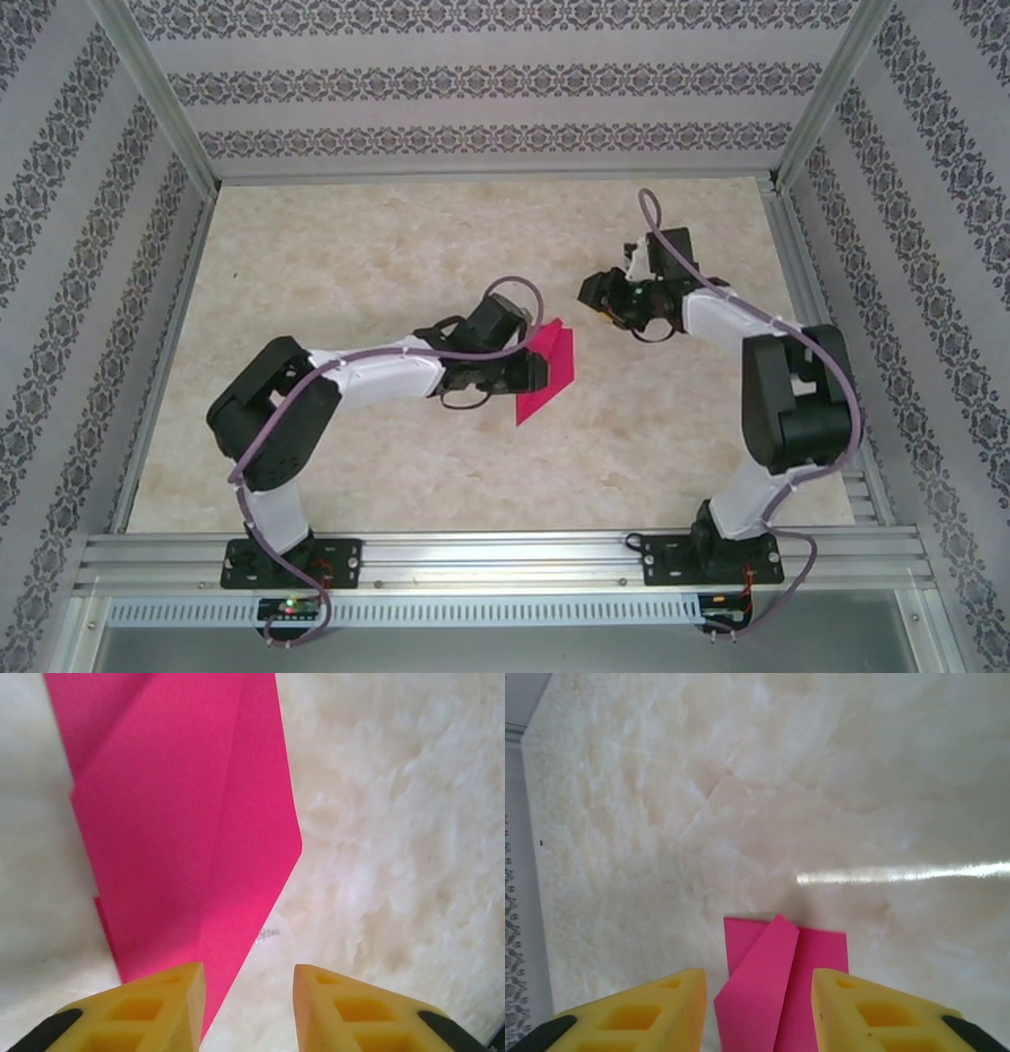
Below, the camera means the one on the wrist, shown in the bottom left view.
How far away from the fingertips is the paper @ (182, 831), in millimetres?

64mm

